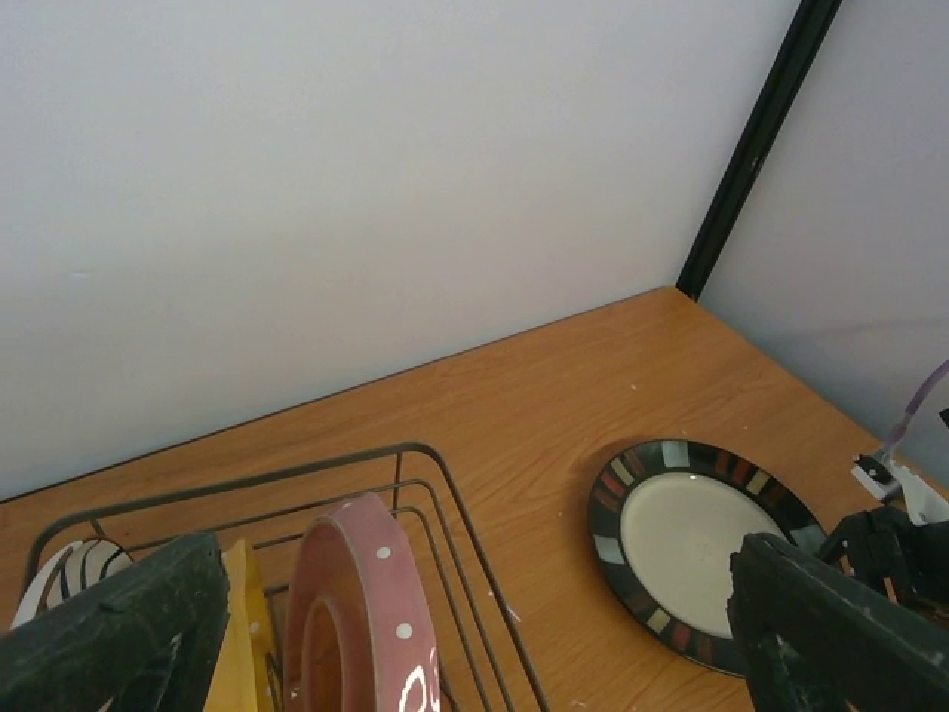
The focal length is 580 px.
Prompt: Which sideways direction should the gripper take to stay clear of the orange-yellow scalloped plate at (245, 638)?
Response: Right.

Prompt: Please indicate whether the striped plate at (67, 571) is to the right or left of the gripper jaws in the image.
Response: Left.

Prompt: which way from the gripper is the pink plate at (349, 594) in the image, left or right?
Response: Left.

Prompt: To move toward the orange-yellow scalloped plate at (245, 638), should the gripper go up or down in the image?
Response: Down.

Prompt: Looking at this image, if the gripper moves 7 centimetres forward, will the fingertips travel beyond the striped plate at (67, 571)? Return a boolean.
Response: False

